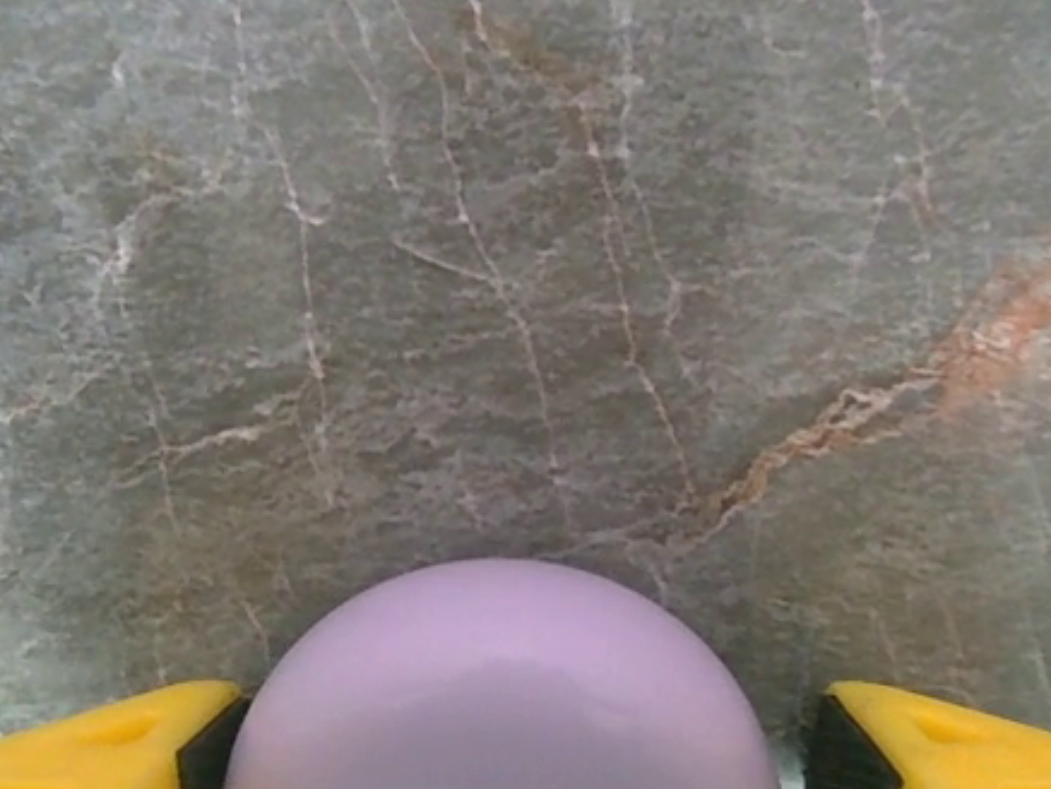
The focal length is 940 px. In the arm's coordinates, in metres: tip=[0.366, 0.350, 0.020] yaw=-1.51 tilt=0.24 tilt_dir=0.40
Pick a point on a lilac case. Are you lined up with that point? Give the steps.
Lilac case: at (501, 725)
Where the gripper would land: (532, 723)
Gap right in the picture ~ -0.001 m
Gap up in the picture ~ 0.010 m
Picture right, in the arm's axes = (cos(yaw), sin(yaw)) = (cos(-1.51), sin(-1.51)) = (0.061, -0.998)
Picture up, in the arm's axes = (-sin(yaw), cos(yaw)) = (0.998, 0.061)
Move = gap right * picture right + gap up * picture up = -0.001 * (0.061, -0.998) + 0.010 * (0.998, 0.061) = (0.010, 0.002) m
Goal = tip + move = (0.366, 0.350) + (0.010, 0.002) = (0.376, 0.352) m
Length of the move = sqrt(0.010**2 + 0.002**2) = 0.010 m
Lined up (within 0.02 m)? 0.010 < 0.02, so yes
